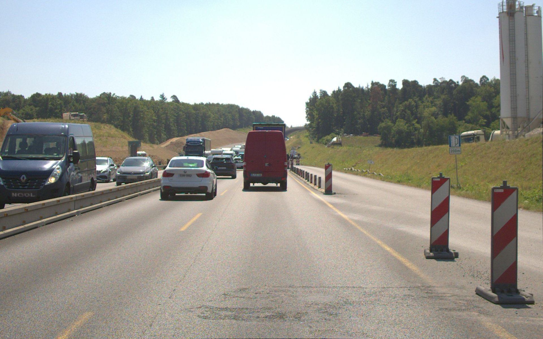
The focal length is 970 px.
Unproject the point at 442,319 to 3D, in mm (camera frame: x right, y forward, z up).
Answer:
(1655, 9270, -1461)

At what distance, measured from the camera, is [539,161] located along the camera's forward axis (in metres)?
46.6

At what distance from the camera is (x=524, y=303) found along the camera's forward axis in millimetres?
9969

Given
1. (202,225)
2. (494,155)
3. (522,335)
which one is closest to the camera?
(522,335)

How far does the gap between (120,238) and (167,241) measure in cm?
109

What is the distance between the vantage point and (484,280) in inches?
475

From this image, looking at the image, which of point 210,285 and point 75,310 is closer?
point 75,310

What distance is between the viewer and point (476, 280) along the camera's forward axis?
12077 millimetres

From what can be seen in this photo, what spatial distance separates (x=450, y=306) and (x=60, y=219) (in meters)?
13.1

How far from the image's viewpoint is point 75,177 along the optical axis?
26.5m

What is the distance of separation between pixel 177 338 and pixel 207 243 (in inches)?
334

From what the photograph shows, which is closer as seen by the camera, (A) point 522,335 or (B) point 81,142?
(A) point 522,335

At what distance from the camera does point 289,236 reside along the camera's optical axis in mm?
18879

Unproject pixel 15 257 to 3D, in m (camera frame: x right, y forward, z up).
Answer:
(-3.74, 14.25, -1.34)

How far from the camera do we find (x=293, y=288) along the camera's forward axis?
36.7 ft

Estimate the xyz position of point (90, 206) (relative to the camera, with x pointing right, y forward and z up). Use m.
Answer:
(-4.62, 24.94, -1.02)

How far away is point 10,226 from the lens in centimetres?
1740

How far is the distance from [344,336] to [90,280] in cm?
453

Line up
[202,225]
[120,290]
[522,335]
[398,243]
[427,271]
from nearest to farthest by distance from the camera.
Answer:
[522,335] → [120,290] → [427,271] → [398,243] → [202,225]

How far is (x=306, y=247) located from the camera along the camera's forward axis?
16.3 m

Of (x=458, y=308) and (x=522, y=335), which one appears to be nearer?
(x=522, y=335)

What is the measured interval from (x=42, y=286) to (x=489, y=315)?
509cm

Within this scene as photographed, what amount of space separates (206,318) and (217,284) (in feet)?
7.37
